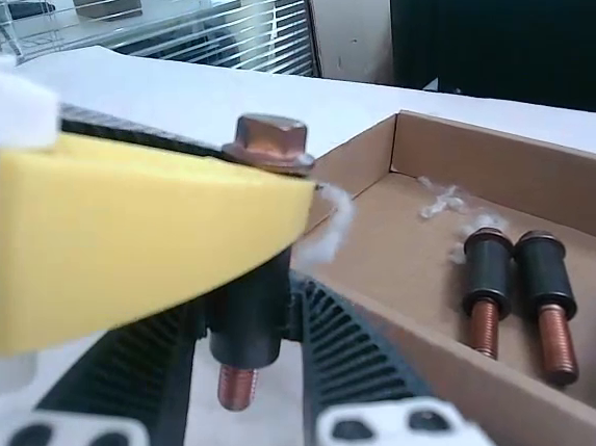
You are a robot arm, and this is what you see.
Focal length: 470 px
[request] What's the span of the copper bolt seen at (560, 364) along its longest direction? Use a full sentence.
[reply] The estimate for the length of the copper bolt seen at (560, 364) is 3.1 cm.
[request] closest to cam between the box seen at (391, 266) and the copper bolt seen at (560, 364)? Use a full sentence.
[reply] Looking at the box seen at (391, 266) and the copper bolt seen at (560, 364), what sits nearer the lens is the copper bolt.
